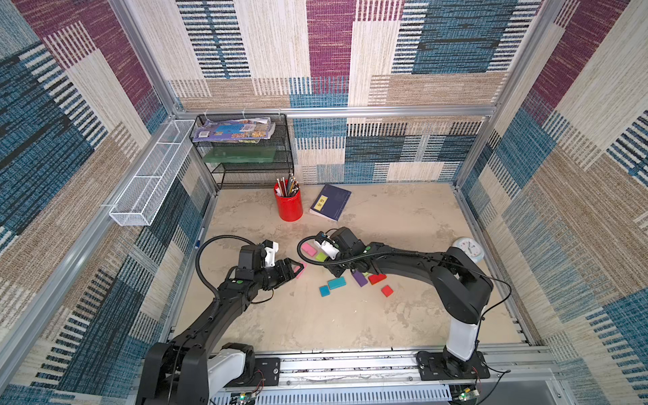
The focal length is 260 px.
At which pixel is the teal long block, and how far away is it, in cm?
(336, 283), 91.6 cm
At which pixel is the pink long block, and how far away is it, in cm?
(308, 248), 99.8 cm
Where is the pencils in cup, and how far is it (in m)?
(289, 187), 1.049 m
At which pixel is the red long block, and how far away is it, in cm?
(373, 278), 93.4 cm
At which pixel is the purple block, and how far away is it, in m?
(360, 278), 0.928 m
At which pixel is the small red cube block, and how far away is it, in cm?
(386, 290), 90.1 cm
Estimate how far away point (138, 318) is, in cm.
76.9
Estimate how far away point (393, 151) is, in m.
1.141
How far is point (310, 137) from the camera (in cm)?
107.7
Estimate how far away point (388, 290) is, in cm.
90.1
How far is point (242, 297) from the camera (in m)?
0.593
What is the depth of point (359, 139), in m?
1.088
